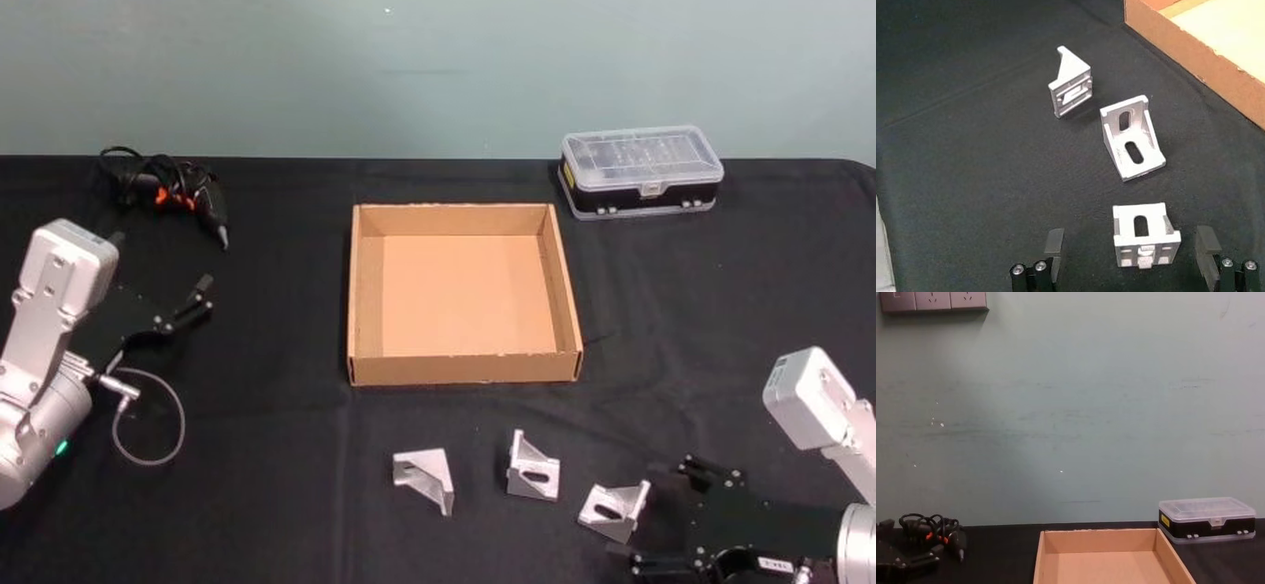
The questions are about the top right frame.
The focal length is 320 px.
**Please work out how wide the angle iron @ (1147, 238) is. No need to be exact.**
Roughly 35 millimeters

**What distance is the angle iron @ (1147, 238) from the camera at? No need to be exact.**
Roughly 169 millimeters

